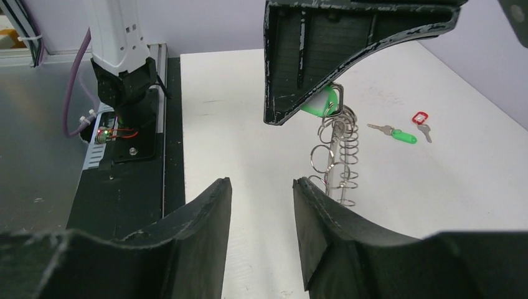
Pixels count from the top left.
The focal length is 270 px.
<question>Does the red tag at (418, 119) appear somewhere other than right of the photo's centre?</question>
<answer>No.</answer>
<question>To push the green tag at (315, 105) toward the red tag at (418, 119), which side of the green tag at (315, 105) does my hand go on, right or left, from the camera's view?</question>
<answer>Left.</answer>
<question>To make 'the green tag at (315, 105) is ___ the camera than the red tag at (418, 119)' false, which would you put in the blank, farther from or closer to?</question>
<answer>Farther from.</answer>
